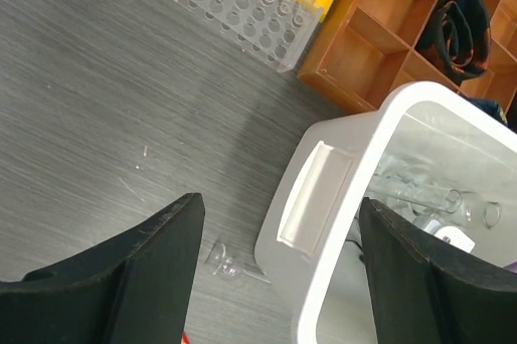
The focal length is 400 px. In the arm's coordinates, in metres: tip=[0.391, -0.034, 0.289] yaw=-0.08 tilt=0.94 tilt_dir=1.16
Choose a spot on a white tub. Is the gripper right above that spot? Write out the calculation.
White tub: pixel (422, 124)
Where the gripper would land: (174, 169)
Error right in the picture ~ 0.194 m
Error up in the picture ~ 0.046 m
Picture right, in the arm's axes = (cos(yaw), sin(yaw)) = (cos(-0.08), sin(-0.08)) = (0.997, -0.080)
Picture up, in the arm's axes = (-sin(yaw), cos(yaw)) = (0.080, 0.997)
Move = error right * picture right + error up * picture up = 0.194 * (0.997, -0.080) + 0.046 * (0.080, 0.997) = (0.197, 0.030) m
Goal = tip + move = (0.391, -0.034) + (0.197, 0.030) = (0.588, -0.004) m
Length of the move = sqrt(0.197**2 + 0.030**2) = 0.199 m
Lined up (within 0.02 m)? 0.199 >= 0.02, so no
